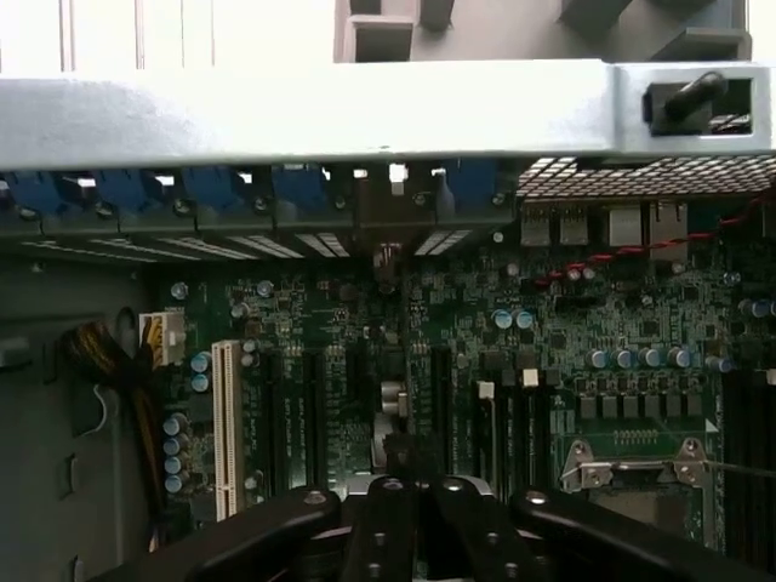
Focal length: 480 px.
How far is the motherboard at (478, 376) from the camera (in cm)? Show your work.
Real span ≈ 27.4 cm
Opposite edges: (164, 370), (722, 382)
Span in pixels = √((722 - 164)² + (382 - 370)²) = 558 px
Depth = focal length × real span / span in pixels = 480 × 27.4 / 558 = 23.6 cm
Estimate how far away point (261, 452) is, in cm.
23.1
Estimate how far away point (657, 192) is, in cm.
19.2
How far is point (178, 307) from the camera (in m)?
0.231
